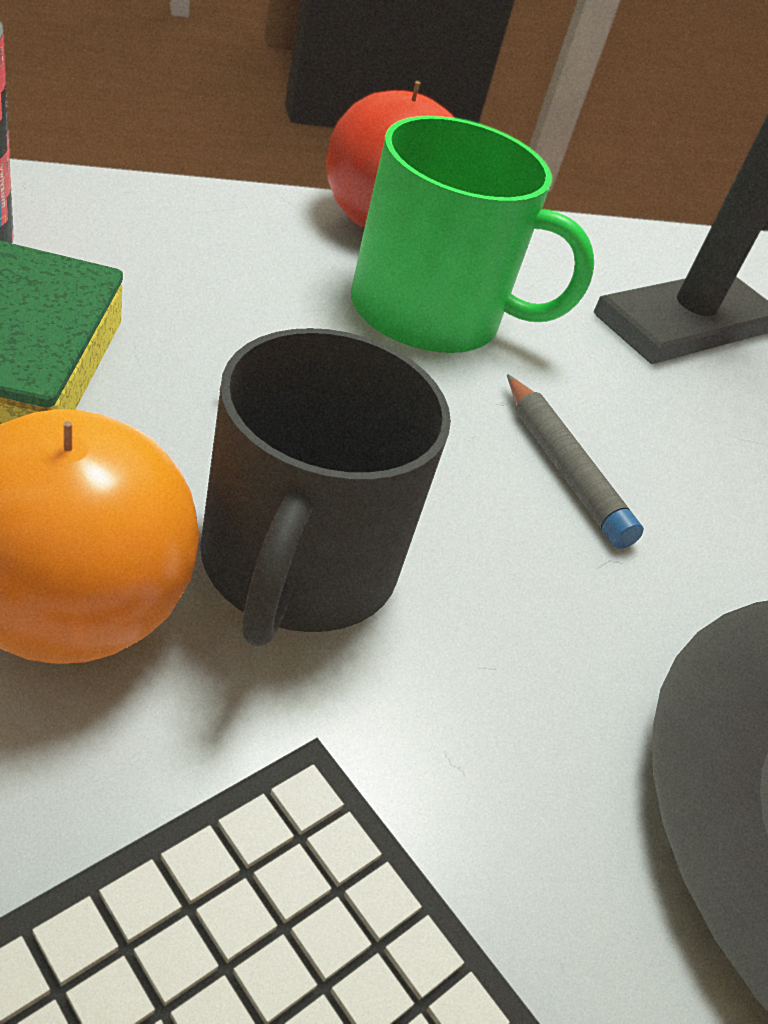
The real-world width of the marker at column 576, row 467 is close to 15 millimeters.
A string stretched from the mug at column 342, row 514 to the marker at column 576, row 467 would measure 165 millimeters.
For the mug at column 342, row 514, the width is 76 millimeters.
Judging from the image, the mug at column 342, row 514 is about 113 millimeters long.
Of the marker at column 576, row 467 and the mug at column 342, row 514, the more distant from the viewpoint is the marker.
